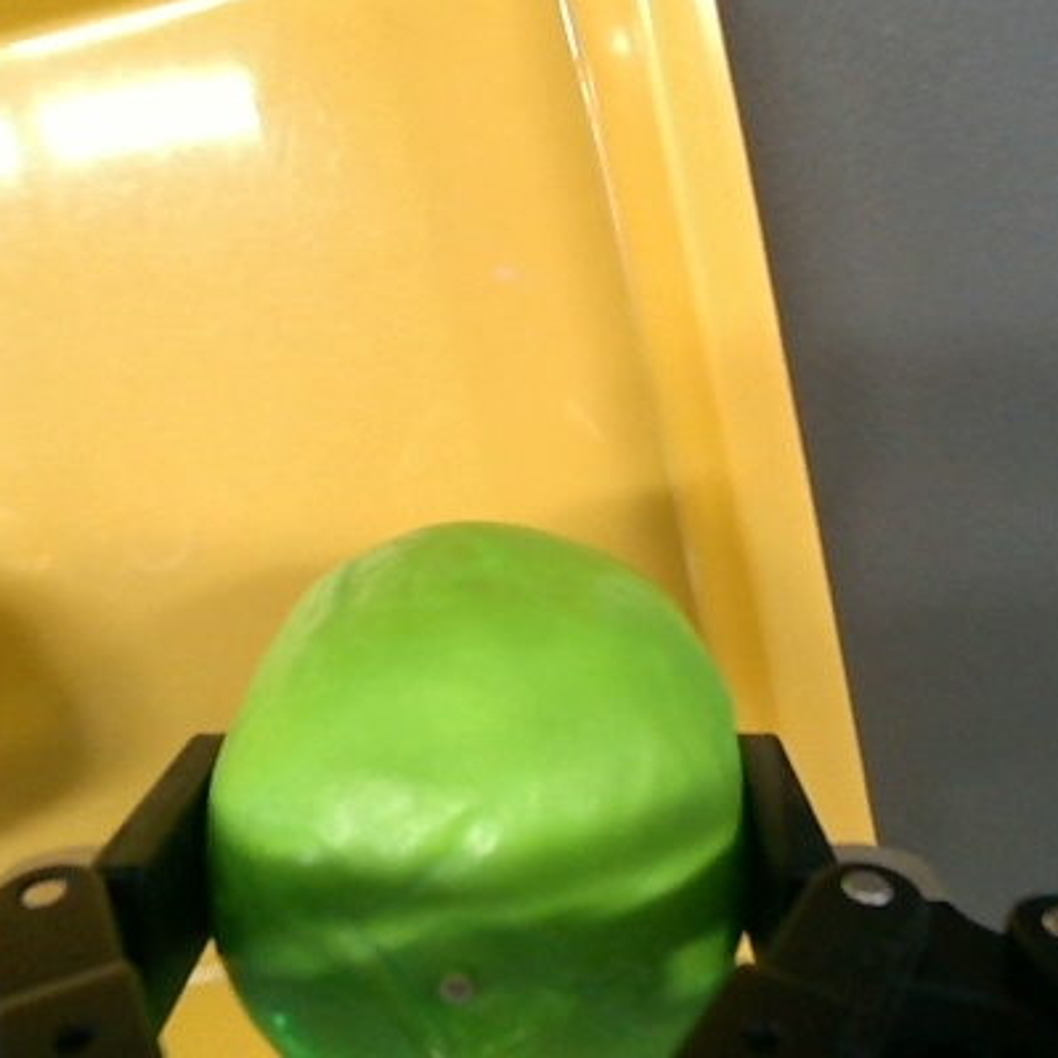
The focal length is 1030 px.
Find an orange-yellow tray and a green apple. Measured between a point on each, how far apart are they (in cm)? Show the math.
Orange-yellow tray: at (210, 189), depth ≈ 21.1 cm
Green apple: at (475, 812), depth ≈ 10.7 cm
Gap across the image ≈ 10.8 cm
Depth gap = 21.1 − 10.7 = 10.4 cm
Distance = √(gap across the image² + depth gap²) = √(10.8² + 10.4²) = 15.0 cm
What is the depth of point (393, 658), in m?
0.116
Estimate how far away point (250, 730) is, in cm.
12.1
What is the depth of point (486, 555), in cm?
13.1
